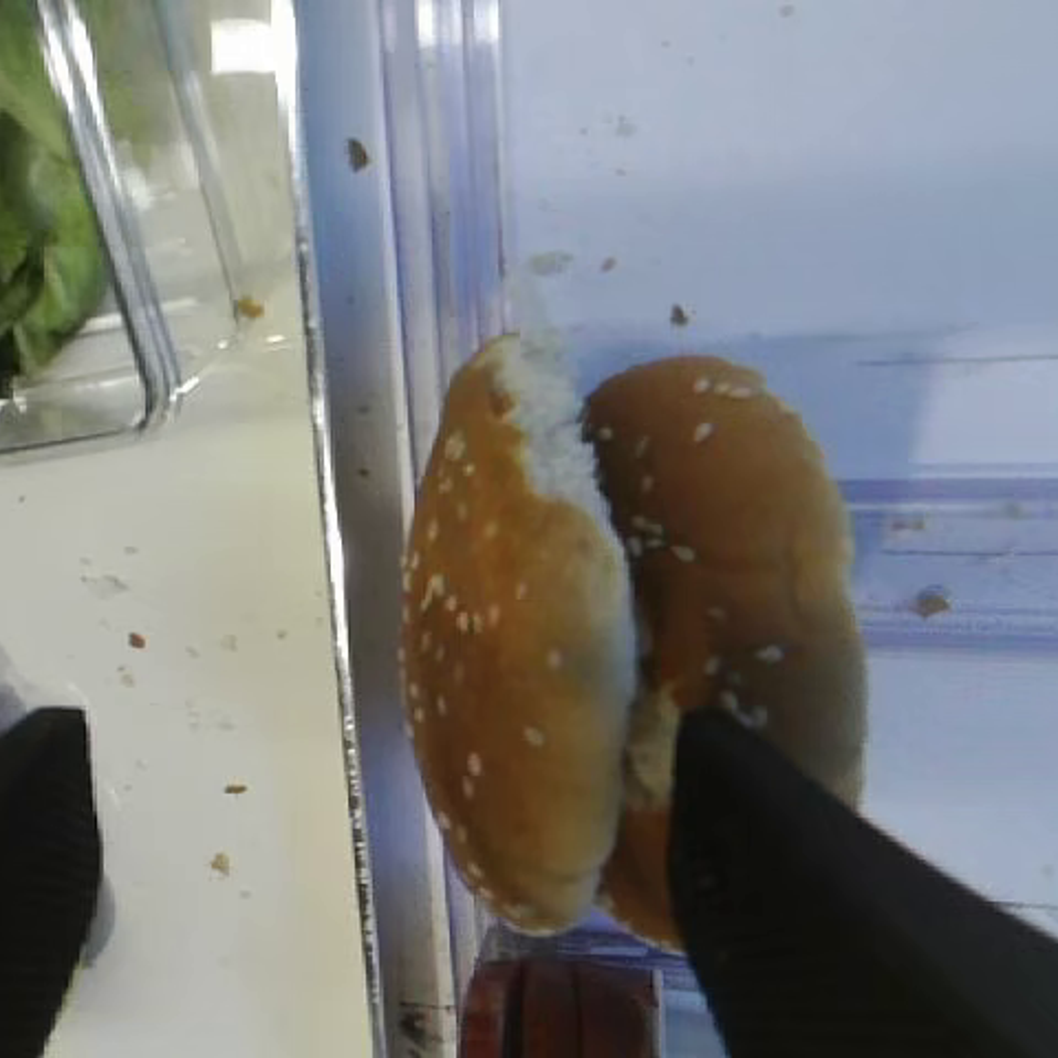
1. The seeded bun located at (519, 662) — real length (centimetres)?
8.1 cm
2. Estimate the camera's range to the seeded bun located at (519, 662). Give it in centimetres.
12.7 cm
